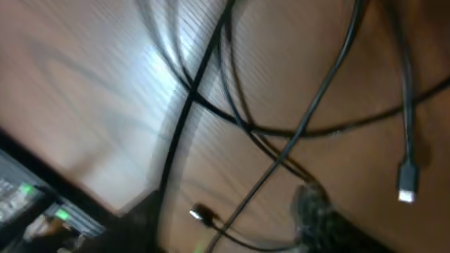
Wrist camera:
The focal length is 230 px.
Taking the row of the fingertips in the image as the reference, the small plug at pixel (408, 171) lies above it.
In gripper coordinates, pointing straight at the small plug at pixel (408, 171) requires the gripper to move down.
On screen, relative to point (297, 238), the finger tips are higher.
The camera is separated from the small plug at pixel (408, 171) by 18.0 centimeters.
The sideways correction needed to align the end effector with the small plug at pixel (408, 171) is 14.8 centimeters right.
